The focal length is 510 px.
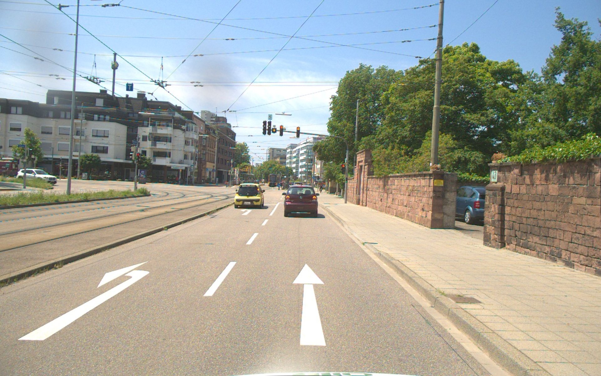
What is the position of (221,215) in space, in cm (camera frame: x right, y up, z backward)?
(-396, -136, -2390)

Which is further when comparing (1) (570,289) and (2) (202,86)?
(2) (202,86)

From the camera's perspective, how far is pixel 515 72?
46531mm

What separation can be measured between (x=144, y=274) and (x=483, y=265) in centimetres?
591

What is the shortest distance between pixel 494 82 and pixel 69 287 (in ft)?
137

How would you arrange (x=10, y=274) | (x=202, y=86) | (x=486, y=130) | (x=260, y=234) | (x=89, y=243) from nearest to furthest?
1. (x=10, y=274)
2. (x=89, y=243)
3. (x=260, y=234)
4. (x=202, y=86)
5. (x=486, y=130)

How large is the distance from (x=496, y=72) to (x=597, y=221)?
141ft

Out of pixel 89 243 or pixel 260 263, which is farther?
pixel 89 243

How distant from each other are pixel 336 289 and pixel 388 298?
86cm

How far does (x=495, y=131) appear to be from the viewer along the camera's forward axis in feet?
132

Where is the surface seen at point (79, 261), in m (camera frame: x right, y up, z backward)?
(-4.30, -1.39, -9.64)

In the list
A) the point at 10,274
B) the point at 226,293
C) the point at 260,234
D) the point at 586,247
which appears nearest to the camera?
the point at 226,293

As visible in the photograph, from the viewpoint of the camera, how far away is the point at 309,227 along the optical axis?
18.1m

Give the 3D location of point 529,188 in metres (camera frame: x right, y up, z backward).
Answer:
(5.05, -0.08, -11.39)

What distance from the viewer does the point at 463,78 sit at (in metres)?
40.4

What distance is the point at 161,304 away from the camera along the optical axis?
6.45 metres

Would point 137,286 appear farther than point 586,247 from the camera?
No

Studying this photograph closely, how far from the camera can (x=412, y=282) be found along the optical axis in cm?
803

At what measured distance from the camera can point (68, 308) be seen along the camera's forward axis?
6.10 meters

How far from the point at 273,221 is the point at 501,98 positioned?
31031 mm

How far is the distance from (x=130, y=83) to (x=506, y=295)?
2055cm

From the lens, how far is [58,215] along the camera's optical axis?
58.9ft

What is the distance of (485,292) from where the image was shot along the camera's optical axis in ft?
22.6
